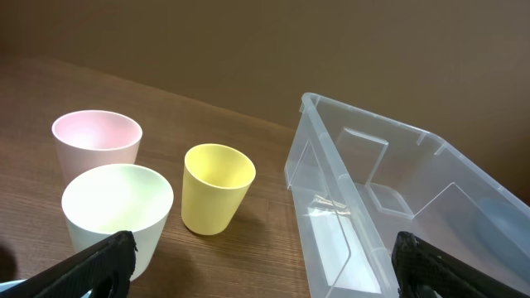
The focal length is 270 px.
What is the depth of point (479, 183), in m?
0.382
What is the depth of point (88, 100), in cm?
45.8
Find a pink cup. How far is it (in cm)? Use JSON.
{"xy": [98, 135], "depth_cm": 30.0}
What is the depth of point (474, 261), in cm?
35.3
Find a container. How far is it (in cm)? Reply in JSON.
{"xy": [382, 181], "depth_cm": 52.1}
